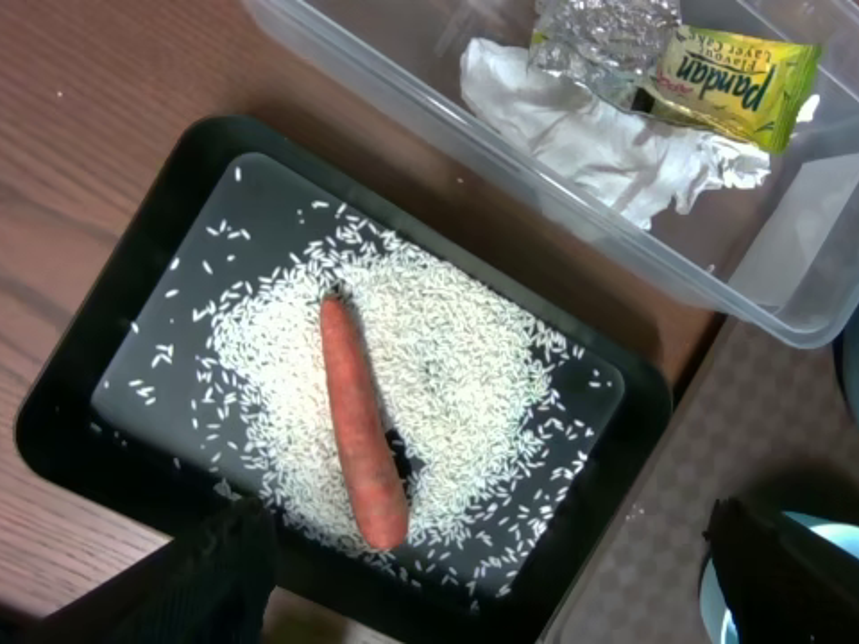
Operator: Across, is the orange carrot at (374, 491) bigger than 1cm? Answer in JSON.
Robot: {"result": true}
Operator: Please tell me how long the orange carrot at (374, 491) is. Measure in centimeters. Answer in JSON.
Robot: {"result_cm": 13.2}
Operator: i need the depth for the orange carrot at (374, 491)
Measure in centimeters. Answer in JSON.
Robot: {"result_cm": 29.2}
